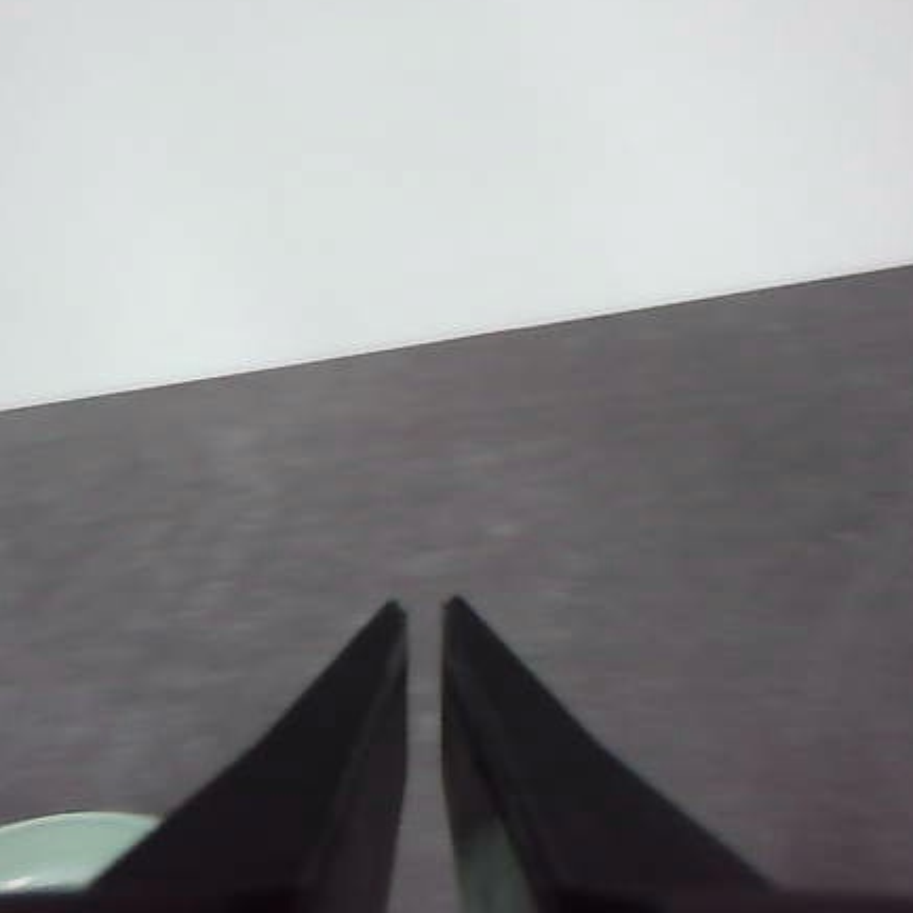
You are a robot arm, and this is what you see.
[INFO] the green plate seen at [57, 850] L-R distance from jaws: Left: 13.1 cm
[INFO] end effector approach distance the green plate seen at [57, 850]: 16.0 cm
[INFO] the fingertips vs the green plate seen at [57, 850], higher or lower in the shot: Higher
